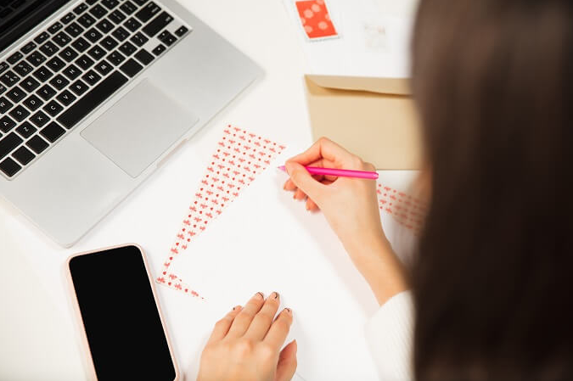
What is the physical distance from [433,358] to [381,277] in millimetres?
215

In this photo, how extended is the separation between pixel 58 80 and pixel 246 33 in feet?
0.86

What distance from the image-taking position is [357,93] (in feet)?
2.38

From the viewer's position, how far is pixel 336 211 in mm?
636

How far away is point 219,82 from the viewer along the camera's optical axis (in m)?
0.70

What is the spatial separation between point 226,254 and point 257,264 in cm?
4

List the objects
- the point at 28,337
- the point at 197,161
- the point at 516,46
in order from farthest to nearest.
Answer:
the point at 197,161
the point at 28,337
the point at 516,46

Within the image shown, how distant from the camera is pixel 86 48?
0.67 metres

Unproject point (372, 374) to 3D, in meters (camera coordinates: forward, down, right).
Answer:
(0.58, 0.20, 0.09)

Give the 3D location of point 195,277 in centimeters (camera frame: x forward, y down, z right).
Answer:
(61, 10, -10)

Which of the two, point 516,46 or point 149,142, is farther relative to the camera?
point 149,142

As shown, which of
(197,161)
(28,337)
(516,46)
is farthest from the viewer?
(197,161)

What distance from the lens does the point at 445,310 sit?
373mm

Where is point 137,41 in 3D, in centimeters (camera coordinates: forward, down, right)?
(70, -19, -19)

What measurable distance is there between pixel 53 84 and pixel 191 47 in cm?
18

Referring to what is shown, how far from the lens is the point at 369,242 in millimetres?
622

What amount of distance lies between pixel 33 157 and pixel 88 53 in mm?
148

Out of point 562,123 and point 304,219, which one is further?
point 304,219

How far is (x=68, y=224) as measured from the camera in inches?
23.9

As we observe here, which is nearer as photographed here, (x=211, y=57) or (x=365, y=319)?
(x=365, y=319)

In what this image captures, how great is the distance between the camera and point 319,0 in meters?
0.80

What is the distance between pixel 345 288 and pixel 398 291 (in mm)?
60

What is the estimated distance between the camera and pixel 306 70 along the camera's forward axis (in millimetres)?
750
